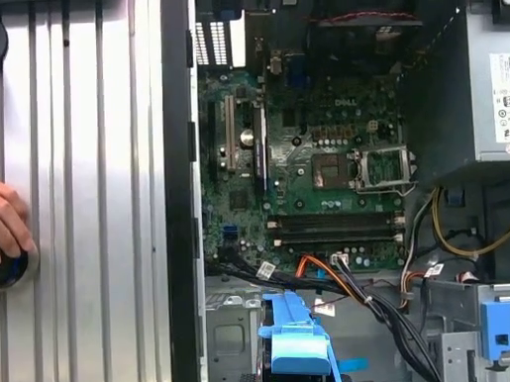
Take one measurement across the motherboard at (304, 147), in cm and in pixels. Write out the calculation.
Actual size: about 20.2 cm
Opposite edges: (303, 253), (305, 83)
Size in pixels = sqrt((305 - 303)^2 + (253 - 83)^2) = 170 px
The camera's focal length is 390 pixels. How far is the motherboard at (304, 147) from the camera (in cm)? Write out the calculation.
Distance = focal length * actual size / size in pixels = 390 * 20.2 / 170 = 46.3 cm
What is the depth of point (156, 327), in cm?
46.9
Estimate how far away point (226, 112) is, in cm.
44.7
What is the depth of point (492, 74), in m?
0.33
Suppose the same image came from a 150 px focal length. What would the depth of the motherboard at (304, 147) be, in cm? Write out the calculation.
Distance = focal length * actual size / size in pixels = 150 * 20.2 / 170 = 17.8 cm
